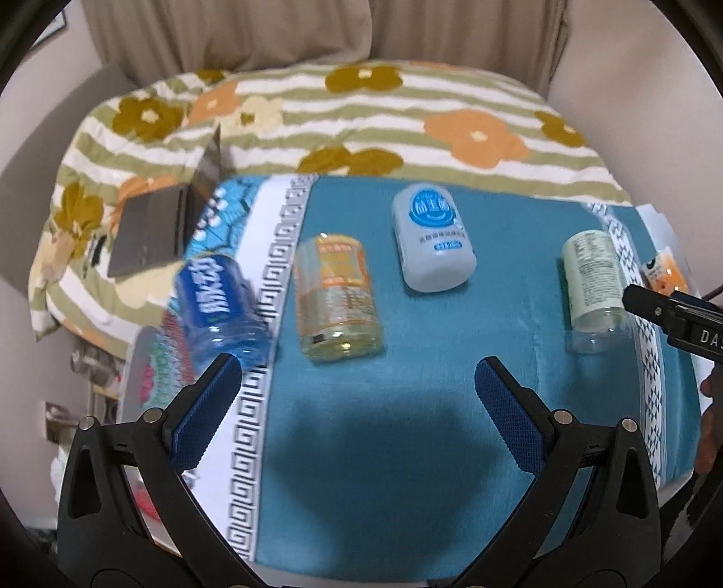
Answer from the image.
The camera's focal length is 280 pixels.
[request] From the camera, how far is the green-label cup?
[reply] 18.1cm
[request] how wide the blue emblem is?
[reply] 3.7cm
